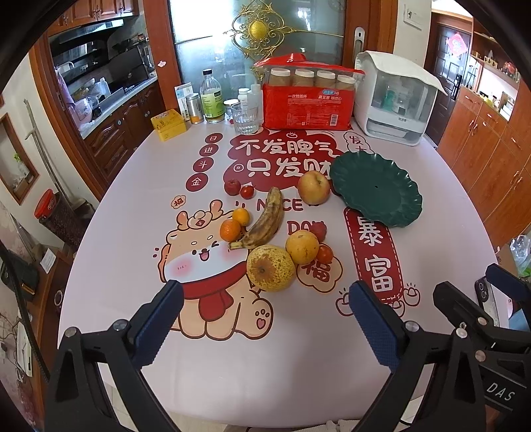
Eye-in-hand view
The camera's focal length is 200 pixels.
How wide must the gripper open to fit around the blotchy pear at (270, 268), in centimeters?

6.9 centimeters.

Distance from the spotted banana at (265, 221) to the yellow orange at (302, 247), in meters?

0.083 meters.

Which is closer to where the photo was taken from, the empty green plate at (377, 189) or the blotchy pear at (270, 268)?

The blotchy pear.

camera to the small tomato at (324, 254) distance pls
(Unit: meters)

0.319 meters.

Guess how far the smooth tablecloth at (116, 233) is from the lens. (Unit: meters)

0.383 meters.

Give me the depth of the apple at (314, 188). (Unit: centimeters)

36.6 centimeters.

